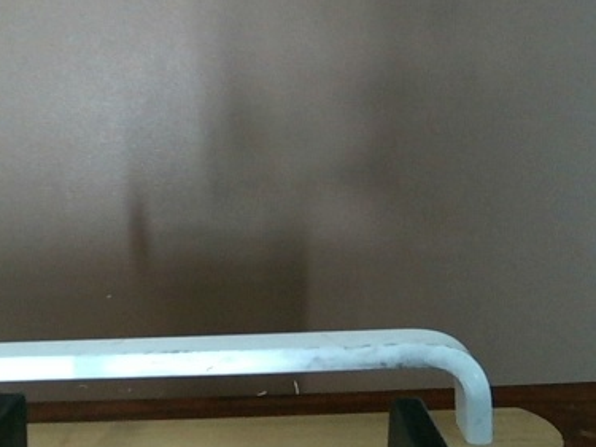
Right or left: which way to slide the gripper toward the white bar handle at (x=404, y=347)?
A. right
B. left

A

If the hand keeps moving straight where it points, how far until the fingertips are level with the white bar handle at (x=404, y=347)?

16 mm.

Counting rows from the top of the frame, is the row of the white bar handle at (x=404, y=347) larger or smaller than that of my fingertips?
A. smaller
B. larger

A

